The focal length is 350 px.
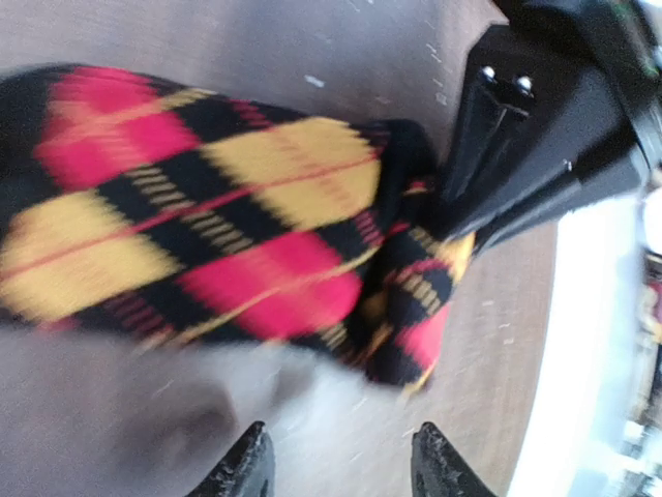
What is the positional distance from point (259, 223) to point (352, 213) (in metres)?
0.030

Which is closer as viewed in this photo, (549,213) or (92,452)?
(92,452)

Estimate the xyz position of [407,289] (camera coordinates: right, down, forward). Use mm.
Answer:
(21, 9, 107)

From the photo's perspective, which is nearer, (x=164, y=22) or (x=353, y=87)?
(x=164, y=22)

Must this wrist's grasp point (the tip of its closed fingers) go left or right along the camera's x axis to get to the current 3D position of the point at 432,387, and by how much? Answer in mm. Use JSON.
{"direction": "right", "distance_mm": 41}

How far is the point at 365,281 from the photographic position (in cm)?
11.6

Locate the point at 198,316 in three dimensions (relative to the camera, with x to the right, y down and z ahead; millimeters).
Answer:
(-40, 16, 91)

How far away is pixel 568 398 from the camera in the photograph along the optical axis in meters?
0.234

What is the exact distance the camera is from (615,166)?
3.24 inches

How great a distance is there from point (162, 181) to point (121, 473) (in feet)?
0.301

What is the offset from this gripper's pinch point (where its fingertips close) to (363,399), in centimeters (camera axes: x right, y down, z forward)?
(0.8, 0.2, 3.5)

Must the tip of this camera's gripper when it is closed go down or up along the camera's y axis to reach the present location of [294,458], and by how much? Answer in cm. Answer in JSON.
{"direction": "down", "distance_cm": 2.0}

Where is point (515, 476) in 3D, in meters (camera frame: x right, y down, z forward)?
(0.128, 0.158, 0.198)

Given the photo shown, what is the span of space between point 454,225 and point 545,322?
5.97 inches

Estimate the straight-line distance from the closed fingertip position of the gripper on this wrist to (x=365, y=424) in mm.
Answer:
39

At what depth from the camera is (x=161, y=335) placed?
3.50 inches

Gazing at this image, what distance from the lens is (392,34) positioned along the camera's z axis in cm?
13.9

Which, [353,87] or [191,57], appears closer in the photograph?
[191,57]

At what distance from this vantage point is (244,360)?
0.105 metres

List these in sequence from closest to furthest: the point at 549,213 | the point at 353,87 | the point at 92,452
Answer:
the point at 92,452, the point at 549,213, the point at 353,87

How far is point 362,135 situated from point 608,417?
1.518 ft

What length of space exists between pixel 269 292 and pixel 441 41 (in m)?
0.158

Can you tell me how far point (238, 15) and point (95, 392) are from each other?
0.135 meters

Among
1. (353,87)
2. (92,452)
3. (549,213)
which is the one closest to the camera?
(92,452)

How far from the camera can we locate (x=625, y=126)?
0.255 ft

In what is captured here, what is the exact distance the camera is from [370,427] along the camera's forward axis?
0.428 feet

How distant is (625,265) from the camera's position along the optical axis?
32.3cm
